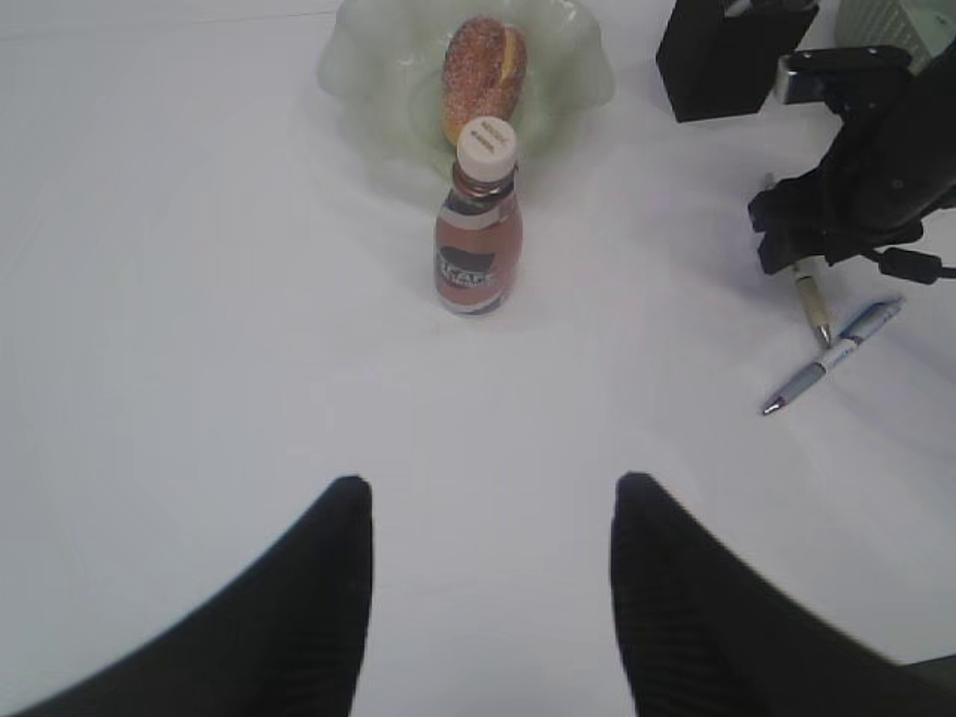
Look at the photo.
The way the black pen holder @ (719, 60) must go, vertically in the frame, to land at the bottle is down.
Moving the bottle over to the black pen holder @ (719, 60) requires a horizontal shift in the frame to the right.
